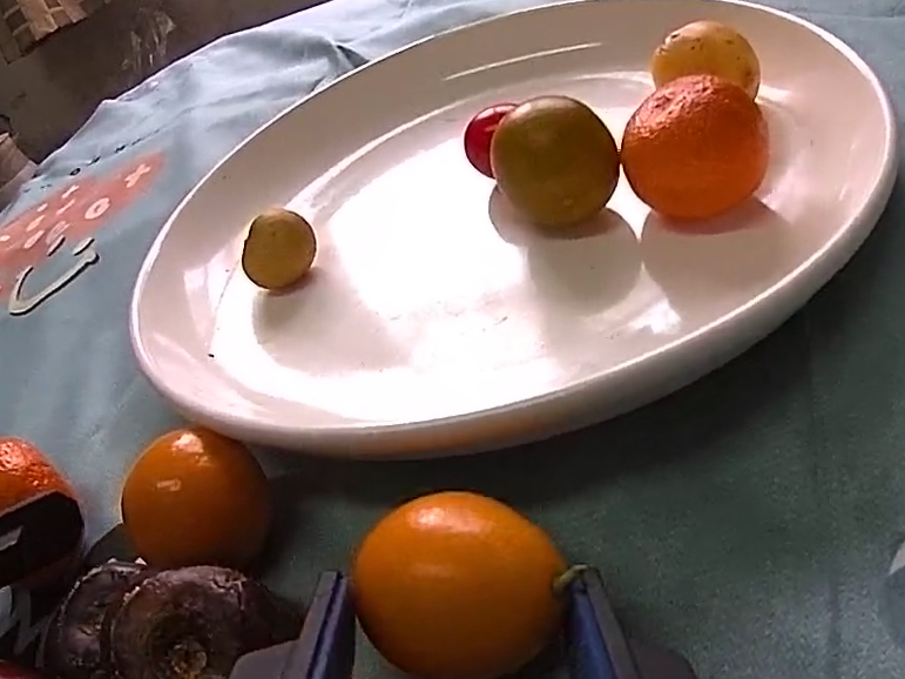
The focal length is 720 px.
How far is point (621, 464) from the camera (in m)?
0.159
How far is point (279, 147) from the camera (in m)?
0.300
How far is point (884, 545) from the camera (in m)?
0.122
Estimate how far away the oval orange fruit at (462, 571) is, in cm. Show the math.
Actual size ≈ 3.3 cm
Endpoints: (426, 678), (487, 497)
Size in pixels = √((487 - 426)² + (678 - 497)²) = 191 px
Depth = focal length · actual size / size in pixels = 720 · 3.3 / 191 = 12.4 cm
